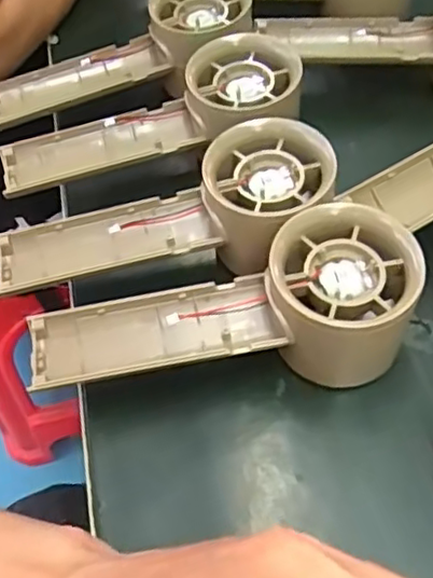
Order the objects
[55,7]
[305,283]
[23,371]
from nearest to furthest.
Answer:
[305,283], [55,7], [23,371]

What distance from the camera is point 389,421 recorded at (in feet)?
0.936

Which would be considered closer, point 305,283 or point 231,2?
point 305,283

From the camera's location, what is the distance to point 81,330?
283 millimetres

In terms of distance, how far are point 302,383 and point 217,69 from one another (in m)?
0.162

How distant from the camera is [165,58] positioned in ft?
1.193

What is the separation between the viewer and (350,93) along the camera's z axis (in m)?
0.414

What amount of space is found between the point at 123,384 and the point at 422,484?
0.433ft

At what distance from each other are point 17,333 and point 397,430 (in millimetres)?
637

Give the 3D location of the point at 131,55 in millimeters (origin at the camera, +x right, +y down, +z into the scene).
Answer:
(-49, -136, 375)

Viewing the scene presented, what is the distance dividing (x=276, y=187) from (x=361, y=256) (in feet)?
0.165

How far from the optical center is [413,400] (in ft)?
0.945

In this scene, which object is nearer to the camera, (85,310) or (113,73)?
(85,310)

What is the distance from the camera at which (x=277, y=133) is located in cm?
29.8

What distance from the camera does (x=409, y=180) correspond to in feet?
1.035

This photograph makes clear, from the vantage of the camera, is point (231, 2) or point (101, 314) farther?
point (231, 2)

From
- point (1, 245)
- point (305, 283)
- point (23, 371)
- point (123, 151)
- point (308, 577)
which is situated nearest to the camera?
point (308, 577)

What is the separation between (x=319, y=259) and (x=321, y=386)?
57 mm

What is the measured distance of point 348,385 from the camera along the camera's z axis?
0.290 meters

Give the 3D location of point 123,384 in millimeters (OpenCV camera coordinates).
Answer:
(-43, 43, 311)

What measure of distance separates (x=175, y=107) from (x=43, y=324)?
13.8 cm

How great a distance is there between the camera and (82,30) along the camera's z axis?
0.452m

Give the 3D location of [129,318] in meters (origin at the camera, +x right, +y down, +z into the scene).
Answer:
(-0.037, 0.012, 0.284)
